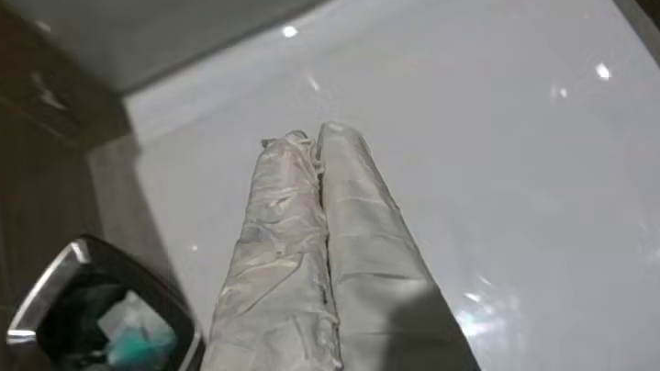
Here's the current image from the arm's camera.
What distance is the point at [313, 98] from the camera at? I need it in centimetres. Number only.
47.9
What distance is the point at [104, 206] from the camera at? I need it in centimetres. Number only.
101.6
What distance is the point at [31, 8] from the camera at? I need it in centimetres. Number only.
39.9
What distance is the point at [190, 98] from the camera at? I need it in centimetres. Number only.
52.6
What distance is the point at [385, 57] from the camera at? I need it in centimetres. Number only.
47.7
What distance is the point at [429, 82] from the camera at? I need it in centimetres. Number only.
46.1
